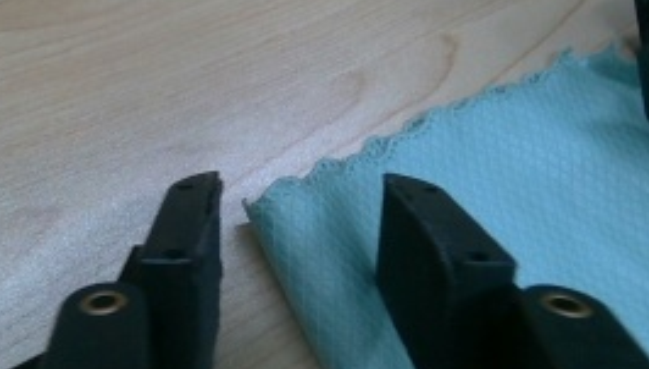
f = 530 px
<question>Is the cloth at (574, 226) in excess of 10 inches from the lens?</question>
<answer>No</answer>
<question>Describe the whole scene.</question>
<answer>A teal cloth with a scalloped edge lies on a pale surface with a wood grain. Two black gripper fingers reach in from the bottom of the view, one over the cloth and the other to the left of its corner.</answer>
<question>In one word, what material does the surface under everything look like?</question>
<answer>Wood</answer>
<question>For this image, determine the depth of the spot at (242, 42). Use a full sentence.</question>
<answer>Seen from the camera, the spot at (242, 42) lies at a depth of 5.4 inches.</answer>
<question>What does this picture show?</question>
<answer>It shows a gripper's two black fingers near the corner of a light blue-green cloth on a pale wood-grain surface.</answer>
<question>How far into the scene is the spot at (364, 270), counting from the camera? Use a full sentence.</question>
<answer>Relative to the camera, the spot at (364, 270) sits at a depth of 3.9 inches.</answer>
<question>Tell me: the spot at (106, 240) or the spot at (425, 333), which is nearer the camera? Use a full sentence.</question>
<answer>Of the spot at (106, 240) and the spot at (425, 333), the one in front from the camera's view is the spot at (425, 333).</answer>
